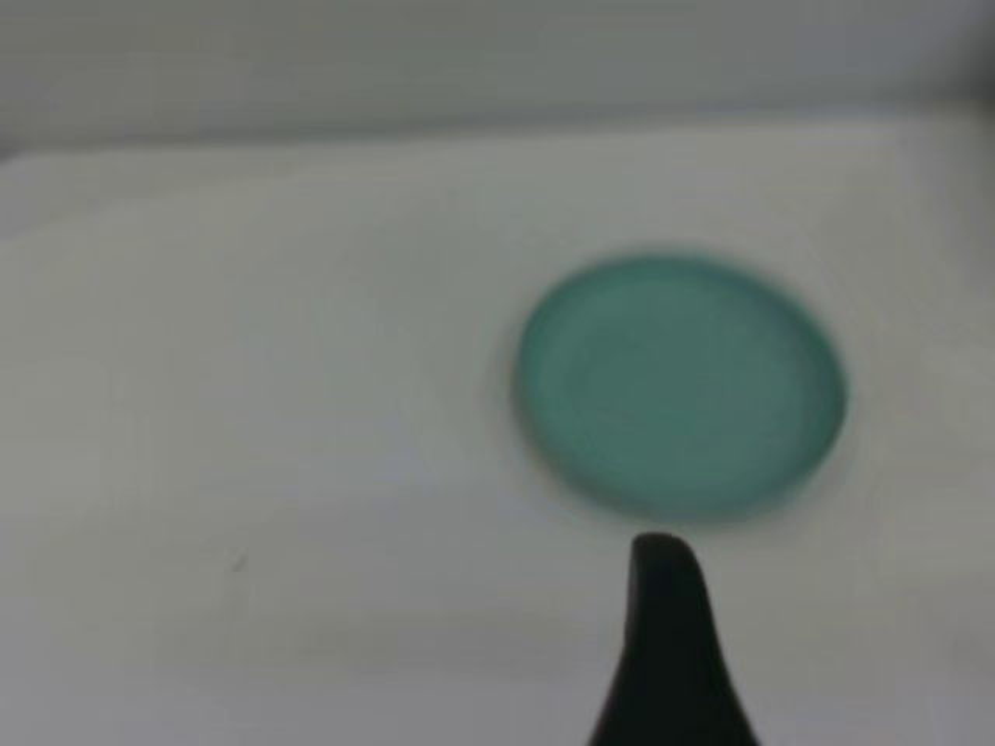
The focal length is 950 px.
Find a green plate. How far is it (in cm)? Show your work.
Position in the image: (681, 386)
Endpoints: (518, 355), (843, 420)
Size in the image = √((843 − 518)² + (420 − 355)²) = 331 px
True size ≈ 19.6 cm
Depth = focal length × true size / size in the image = 950 × 19.6 / 331 = 56.3 cm
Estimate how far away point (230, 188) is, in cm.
68.3
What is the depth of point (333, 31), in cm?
66.0
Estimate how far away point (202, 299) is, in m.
0.617
